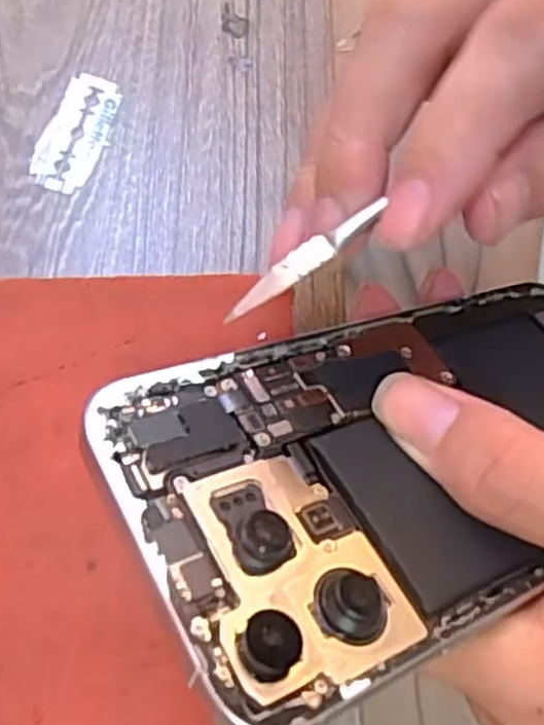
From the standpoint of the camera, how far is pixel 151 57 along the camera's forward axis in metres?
0.26

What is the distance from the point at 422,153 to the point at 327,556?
8.5 cm

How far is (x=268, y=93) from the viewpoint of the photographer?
0.26 metres

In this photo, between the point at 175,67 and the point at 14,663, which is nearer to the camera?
the point at 14,663

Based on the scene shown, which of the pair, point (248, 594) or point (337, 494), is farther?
point (337, 494)

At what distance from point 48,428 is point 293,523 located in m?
0.07

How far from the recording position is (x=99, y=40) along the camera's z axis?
262mm

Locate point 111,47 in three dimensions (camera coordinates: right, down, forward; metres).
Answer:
(-0.056, -0.110, 0.261)

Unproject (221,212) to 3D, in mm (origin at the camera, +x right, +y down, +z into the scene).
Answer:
(-17, -50, 253)

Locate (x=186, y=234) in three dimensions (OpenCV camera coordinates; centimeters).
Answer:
(-2.8, -4.2, 25.1)

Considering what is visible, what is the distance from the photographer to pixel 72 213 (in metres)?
0.25

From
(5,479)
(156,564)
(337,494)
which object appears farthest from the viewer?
(5,479)

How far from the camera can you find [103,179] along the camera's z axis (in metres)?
0.25

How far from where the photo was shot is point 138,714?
18.9 cm

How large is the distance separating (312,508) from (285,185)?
0.411 feet

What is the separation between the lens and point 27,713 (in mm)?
188

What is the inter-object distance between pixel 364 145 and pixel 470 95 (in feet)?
0.08

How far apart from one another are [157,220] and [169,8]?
8.0 cm

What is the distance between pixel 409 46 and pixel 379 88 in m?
0.01

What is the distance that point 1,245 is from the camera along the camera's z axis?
0.811 ft

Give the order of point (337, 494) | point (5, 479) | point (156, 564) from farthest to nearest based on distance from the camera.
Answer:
1. point (5, 479)
2. point (337, 494)
3. point (156, 564)

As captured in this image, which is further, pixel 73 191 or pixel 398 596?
pixel 73 191

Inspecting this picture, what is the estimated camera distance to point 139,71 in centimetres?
26.0
